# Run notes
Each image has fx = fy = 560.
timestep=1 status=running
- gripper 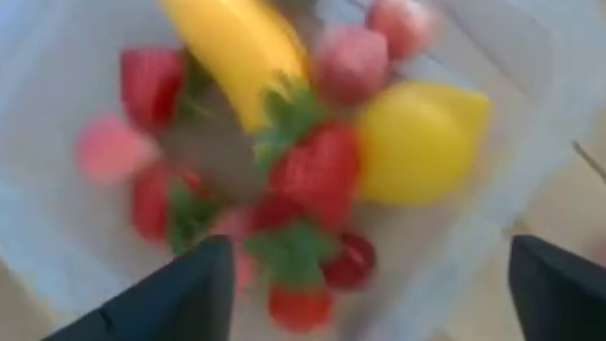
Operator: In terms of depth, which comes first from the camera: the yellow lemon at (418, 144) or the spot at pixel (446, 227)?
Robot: the yellow lemon at (418, 144)
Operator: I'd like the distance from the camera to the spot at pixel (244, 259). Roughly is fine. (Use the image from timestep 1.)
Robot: approx. 208 millimeters
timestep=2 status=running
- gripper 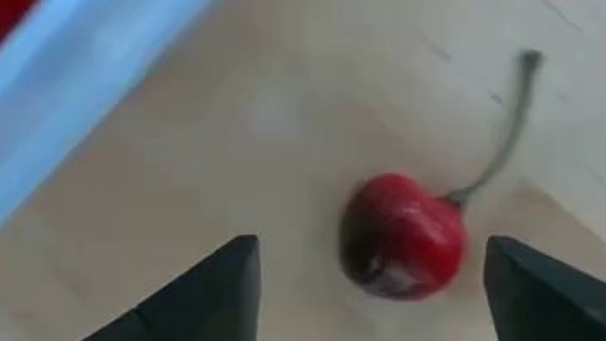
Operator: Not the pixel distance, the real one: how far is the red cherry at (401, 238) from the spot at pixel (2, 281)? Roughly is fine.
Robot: approx. 83 millimeters
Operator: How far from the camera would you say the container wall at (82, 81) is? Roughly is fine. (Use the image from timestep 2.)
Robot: approx. 105 millimeters
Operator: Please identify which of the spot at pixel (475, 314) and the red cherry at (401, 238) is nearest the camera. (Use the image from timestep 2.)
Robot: the red cherry at (401, 238)
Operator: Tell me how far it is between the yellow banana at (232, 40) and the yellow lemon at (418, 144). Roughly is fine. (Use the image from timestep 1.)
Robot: approx. 78 millimeters
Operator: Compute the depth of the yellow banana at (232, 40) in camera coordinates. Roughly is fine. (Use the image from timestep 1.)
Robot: approx. 207 millimeters
